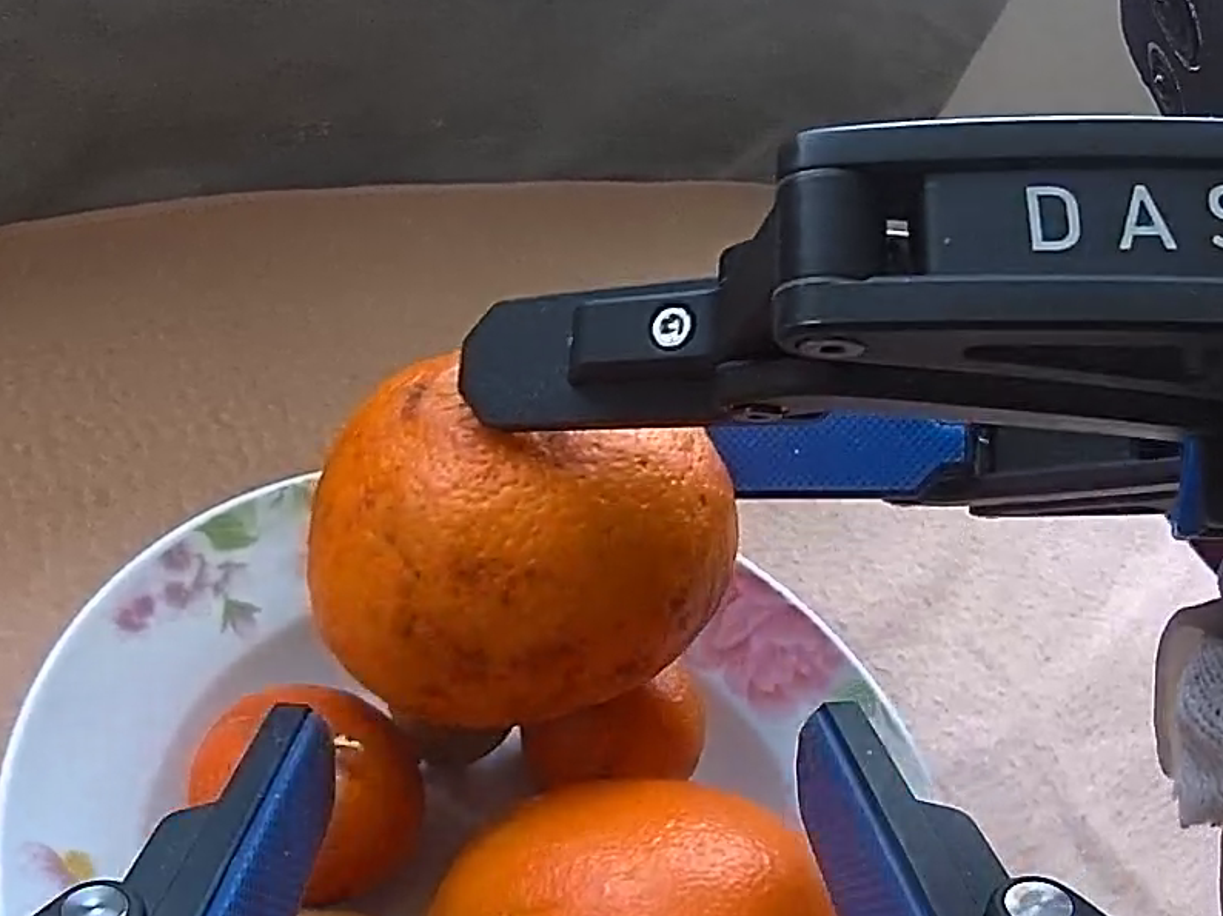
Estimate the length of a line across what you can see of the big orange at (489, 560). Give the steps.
Actual size ≈ 6.7 cm
Opposite edges: (311, 504), (703, 628)
Size in pixels = √((703 − 311)² + (628 − 504)²) = 411 px
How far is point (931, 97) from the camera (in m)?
0.407
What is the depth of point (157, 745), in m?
0.157
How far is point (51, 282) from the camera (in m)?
0.241
